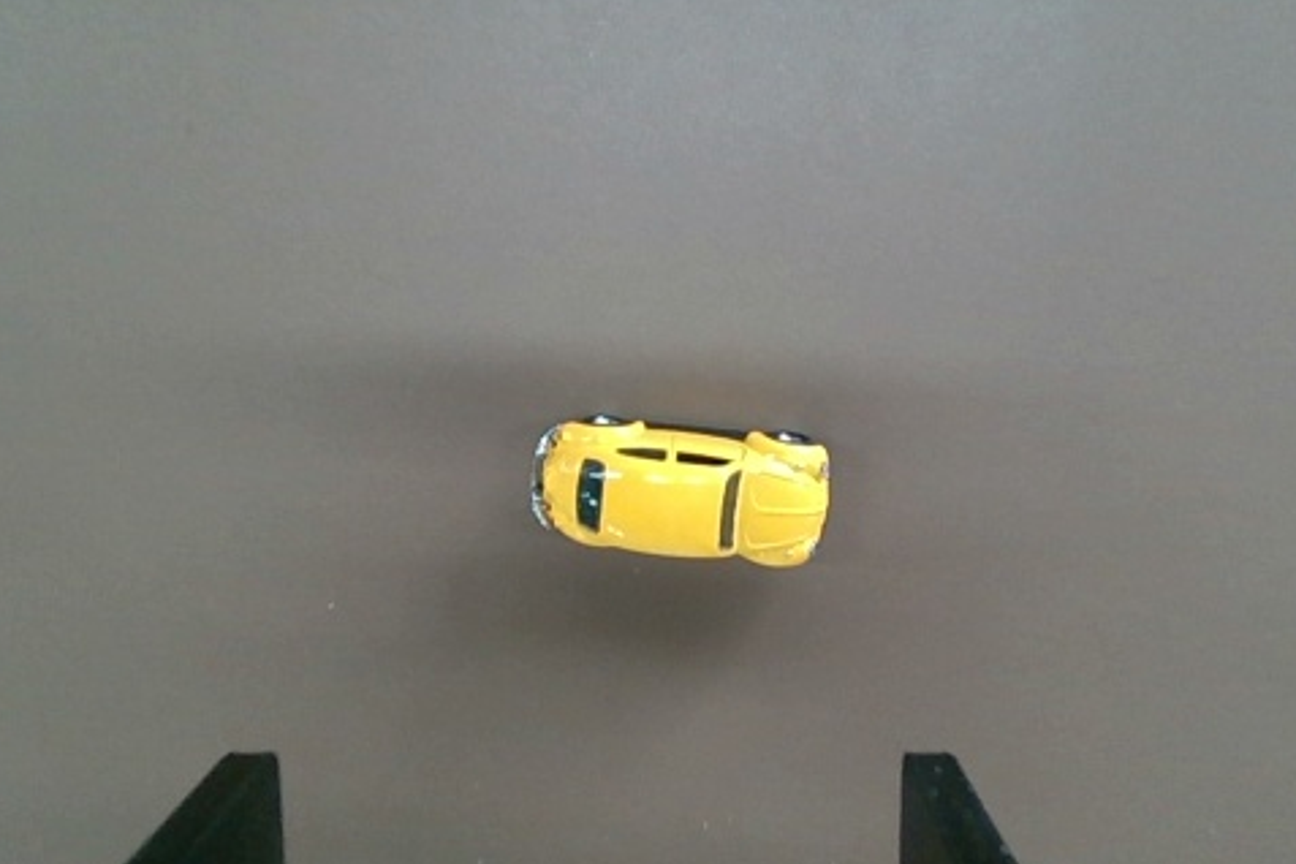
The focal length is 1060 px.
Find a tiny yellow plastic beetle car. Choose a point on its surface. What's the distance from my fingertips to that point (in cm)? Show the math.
Where the fingertips would meet: pixel (594, 771), depth ≈ 16.4 cm
Tiny yellow plastic beetle car: pixel (680, 487), depth ≈ 37.0 cm
Ahead = object depth - fingertip depth = 37.0 - 16.4 = 20.6 cm
Right of the fingertips ≈ 1.7 cm
Down from the fingertips ≈ -2.2 cm
Total distance = √(ahead² + right² + down²) = √(20.6² + 1.7² + (-2.2)²) = 20.8 cm
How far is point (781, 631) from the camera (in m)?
0.414
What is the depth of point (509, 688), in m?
0.422
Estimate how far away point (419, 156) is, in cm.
38.5
